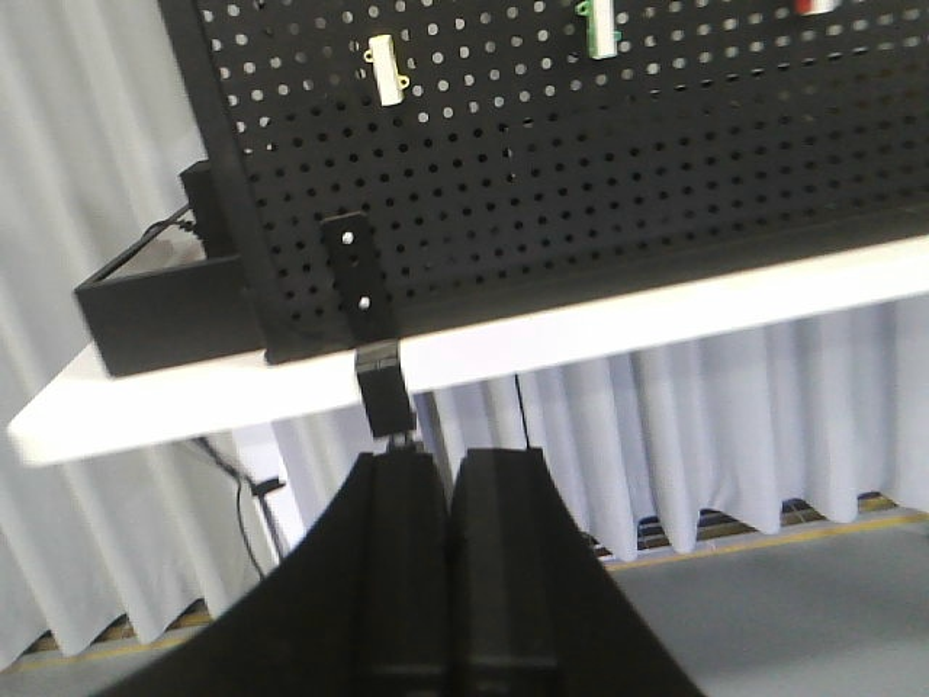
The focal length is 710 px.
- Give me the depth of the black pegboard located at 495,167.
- About 18.1 inches.
